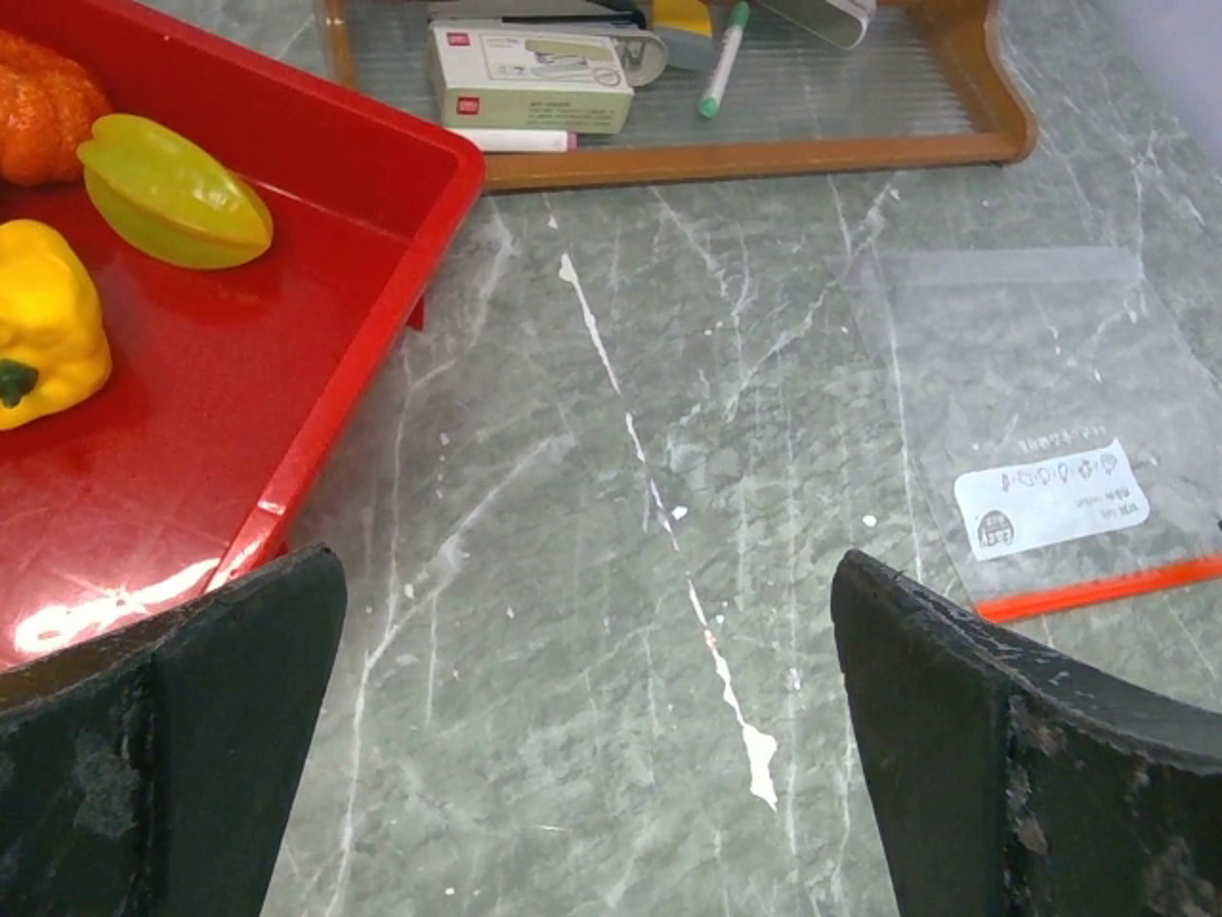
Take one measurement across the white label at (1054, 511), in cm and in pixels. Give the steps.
True size: about 5.3 cm
Opposite edges: (1042, 459), (1061, 541)
Apparent size = sqrt((1061 - 1042)^2 + (541 - 459)^2) = 84 px
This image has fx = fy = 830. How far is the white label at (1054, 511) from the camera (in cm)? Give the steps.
Depth = focal length * true size / apparent size = 830 * 5.3 / 84 = 52.4 cm
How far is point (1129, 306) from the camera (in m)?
0.598
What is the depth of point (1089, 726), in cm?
7.2
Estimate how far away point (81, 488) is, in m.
0.371
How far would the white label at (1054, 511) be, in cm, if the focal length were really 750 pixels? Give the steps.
Depth = focal length * true size / apparent size = 750 * 5.3 / 84 = 47.3 cm
